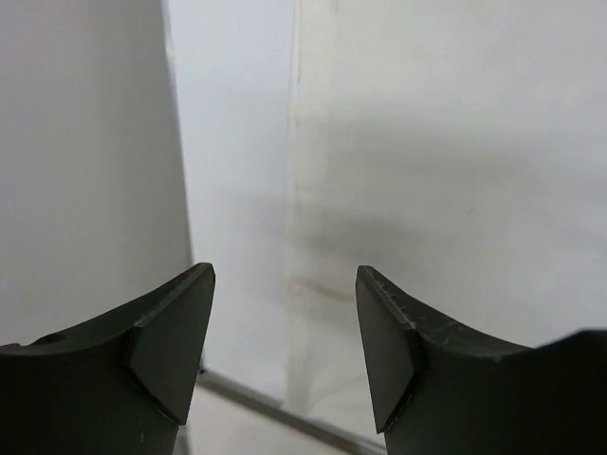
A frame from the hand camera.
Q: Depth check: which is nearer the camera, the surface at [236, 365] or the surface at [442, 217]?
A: The nearer one is the surface at [442, 217].
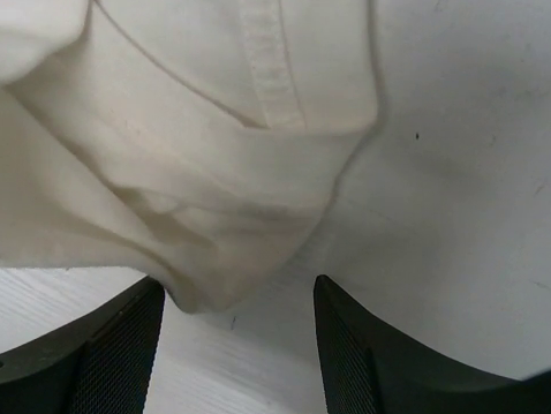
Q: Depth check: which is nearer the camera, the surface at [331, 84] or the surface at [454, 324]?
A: The nearer one is the surface at [331, 84].
